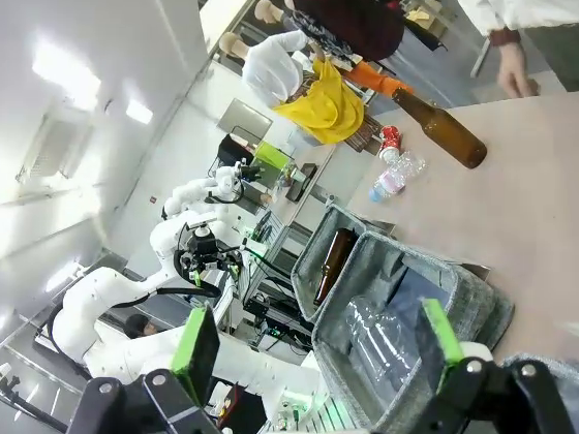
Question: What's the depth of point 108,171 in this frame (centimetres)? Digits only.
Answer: 405.1

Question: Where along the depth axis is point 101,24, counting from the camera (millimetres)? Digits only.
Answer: 2271

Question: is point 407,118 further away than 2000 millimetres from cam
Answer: no

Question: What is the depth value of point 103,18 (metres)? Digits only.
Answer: 2.238

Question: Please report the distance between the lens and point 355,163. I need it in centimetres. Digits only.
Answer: 232.6

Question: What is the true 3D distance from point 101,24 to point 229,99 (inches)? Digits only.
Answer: 124.2

